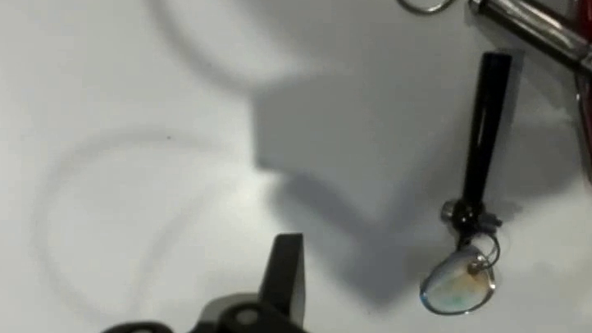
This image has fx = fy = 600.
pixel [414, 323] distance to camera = 25.6 centimetres
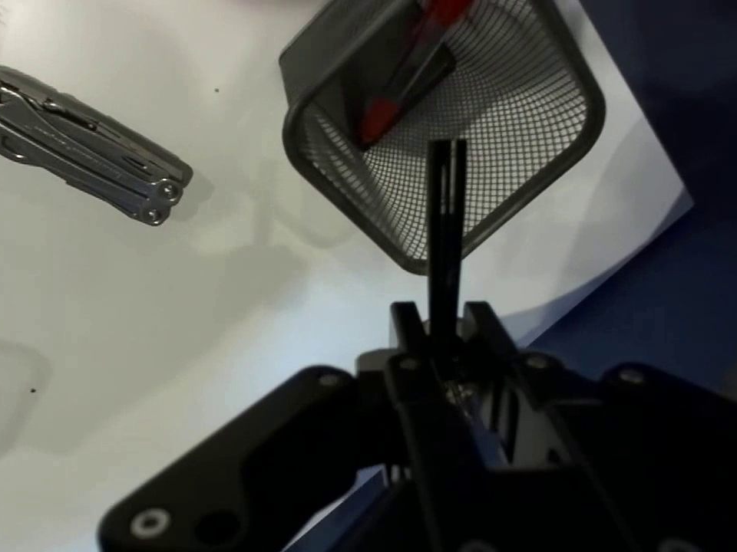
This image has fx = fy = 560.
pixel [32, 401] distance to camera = 35.3 centimetres
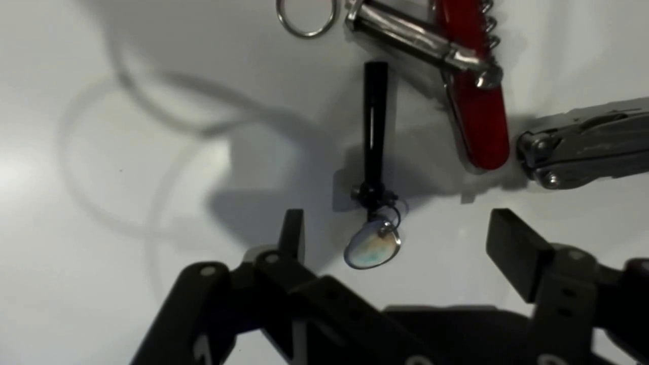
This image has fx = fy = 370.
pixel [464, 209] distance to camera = 20.9 centimetres
